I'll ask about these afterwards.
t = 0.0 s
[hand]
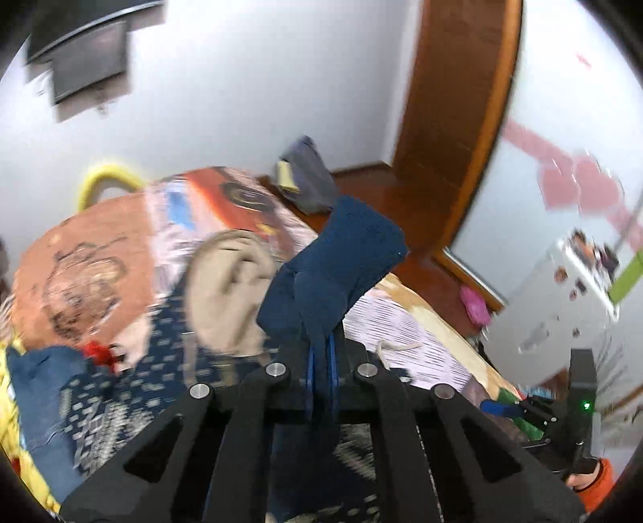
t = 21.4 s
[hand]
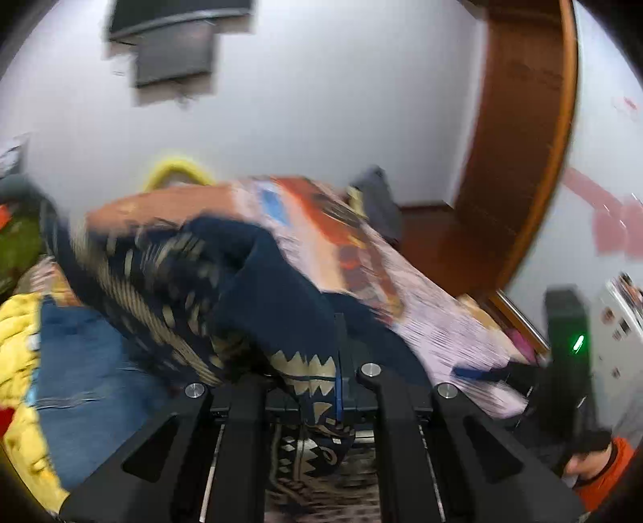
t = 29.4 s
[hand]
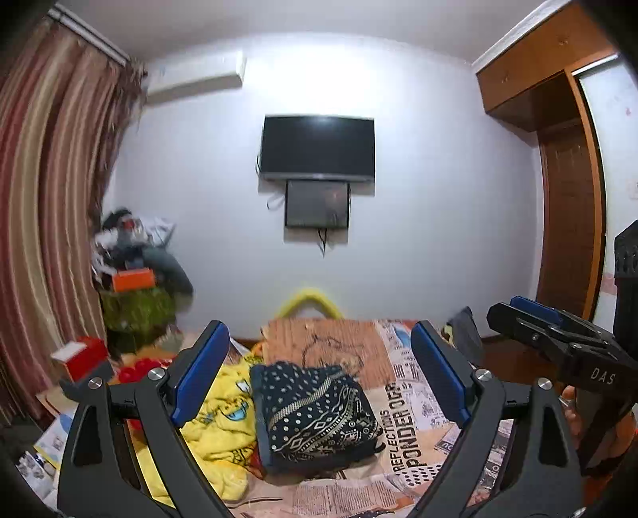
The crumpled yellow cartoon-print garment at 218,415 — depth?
429 mm
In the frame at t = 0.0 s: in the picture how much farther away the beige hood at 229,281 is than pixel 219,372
111 mm
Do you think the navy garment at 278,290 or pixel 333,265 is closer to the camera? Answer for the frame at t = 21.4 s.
the navy garment at 278,290
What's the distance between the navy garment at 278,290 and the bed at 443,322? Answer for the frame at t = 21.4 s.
352 mm
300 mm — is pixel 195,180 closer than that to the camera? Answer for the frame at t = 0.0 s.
no
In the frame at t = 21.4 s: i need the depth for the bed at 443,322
359 mm
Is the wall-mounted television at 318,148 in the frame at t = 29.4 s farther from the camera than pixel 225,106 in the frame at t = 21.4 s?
yes
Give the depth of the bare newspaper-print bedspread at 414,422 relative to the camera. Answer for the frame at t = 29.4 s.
437 mm
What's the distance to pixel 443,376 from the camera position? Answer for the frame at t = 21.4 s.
277 mm
